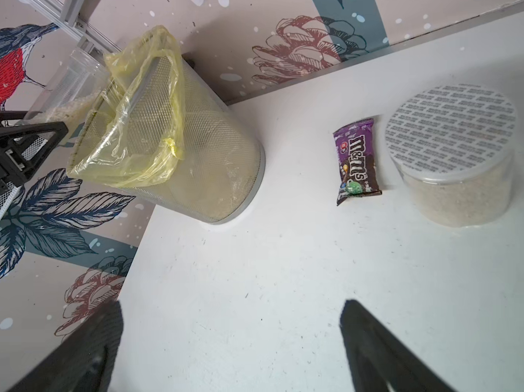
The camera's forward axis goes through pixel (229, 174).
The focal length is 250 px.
Where would the purple-brown candy packet be in the camera's coordinate system (x right, y down, z forward)? Give x, y, z in m. -> (0.177, -0.011, 0.348)
Estimate the position of the dotted silver lid with respect to the gripper's fingertips: three numbers x, y, z in m, camera axes x right, y down, z forward. -> (0.168, -0.053, 0.092)
